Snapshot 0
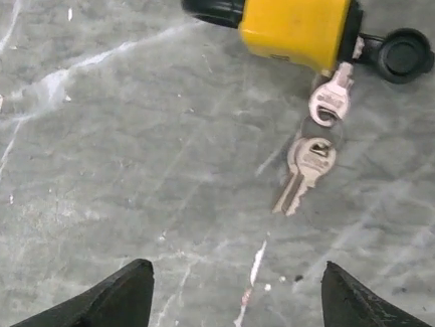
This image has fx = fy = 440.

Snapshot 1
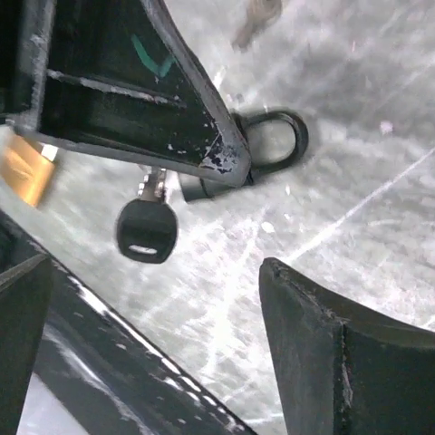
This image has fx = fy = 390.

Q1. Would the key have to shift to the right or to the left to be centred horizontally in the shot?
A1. Right.

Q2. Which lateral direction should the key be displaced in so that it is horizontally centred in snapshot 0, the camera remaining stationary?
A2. Left.

